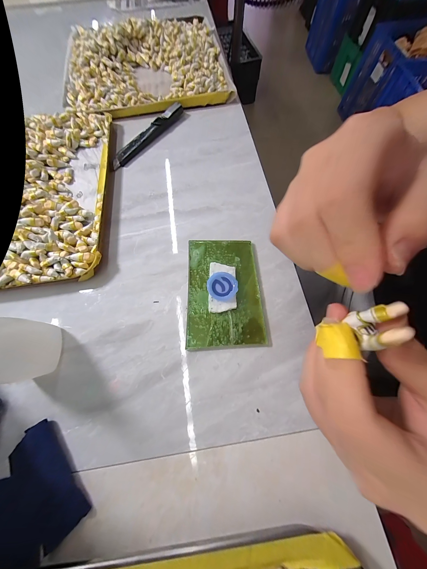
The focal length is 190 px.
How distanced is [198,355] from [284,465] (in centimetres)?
9.7

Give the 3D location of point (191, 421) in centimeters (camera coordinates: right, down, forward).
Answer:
(-1.7, 10.5, 14.7)

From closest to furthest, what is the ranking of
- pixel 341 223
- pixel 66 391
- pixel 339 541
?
1. pixel 341 223
2. pixel 339 541
3. pixel 66 391

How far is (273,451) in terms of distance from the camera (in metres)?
0.139

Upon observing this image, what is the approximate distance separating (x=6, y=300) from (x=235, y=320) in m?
0.218

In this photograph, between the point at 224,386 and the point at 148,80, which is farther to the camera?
the point at 148,80

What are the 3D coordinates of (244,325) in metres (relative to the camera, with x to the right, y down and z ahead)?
(0.027, 0.036, 0.167)

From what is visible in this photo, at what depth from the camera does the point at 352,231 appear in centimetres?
7.9

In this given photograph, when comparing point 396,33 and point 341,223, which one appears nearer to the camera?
point 341,223

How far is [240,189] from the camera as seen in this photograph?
226mm

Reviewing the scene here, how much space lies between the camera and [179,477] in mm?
134

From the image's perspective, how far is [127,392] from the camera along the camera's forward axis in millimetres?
154

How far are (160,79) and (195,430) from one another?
0.463 m

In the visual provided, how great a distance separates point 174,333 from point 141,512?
0.119 metres

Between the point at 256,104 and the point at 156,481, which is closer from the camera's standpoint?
the point at 156,481

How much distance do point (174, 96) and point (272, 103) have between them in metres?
1.488

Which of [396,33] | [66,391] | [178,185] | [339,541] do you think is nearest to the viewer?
[339,541]

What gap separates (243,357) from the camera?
0.162 metres

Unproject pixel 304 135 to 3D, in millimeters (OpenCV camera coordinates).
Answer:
(672, -1101, 1408)

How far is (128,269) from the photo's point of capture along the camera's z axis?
0.627 ft

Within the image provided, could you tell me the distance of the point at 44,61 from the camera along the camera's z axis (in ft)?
1.228

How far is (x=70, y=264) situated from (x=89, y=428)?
0.461 feet

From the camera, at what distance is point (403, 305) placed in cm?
8.0
